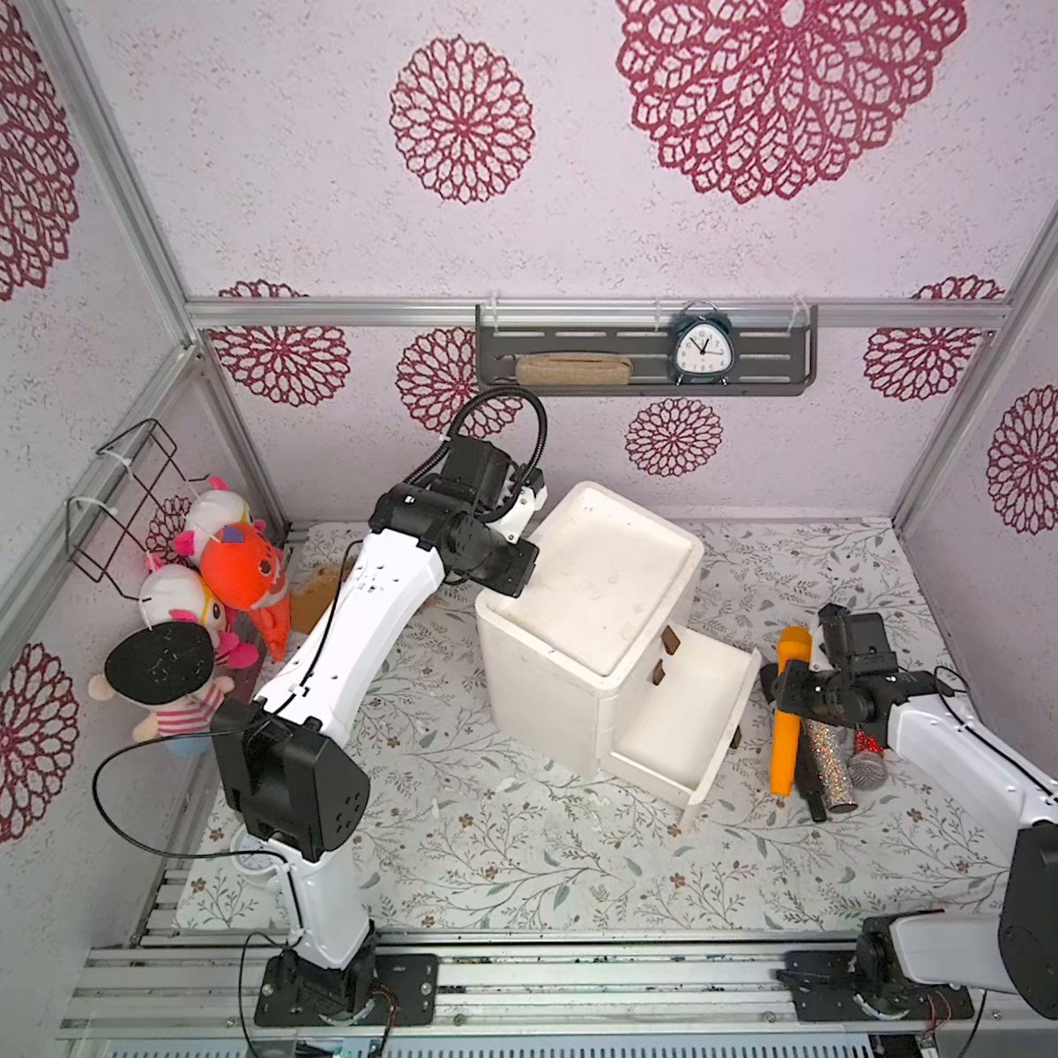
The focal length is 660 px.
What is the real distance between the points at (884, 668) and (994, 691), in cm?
47.2
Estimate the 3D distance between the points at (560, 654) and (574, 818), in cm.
27.5
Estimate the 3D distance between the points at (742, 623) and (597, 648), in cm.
41.9
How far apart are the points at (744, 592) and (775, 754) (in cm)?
35.2
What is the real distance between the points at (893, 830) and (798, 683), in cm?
26.3
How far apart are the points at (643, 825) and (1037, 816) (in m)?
0.505
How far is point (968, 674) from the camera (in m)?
1.092
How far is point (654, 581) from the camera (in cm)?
83.2
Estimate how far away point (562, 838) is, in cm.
87.1
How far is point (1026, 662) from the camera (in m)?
0.957
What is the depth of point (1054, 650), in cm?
91.2
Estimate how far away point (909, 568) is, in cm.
117.6
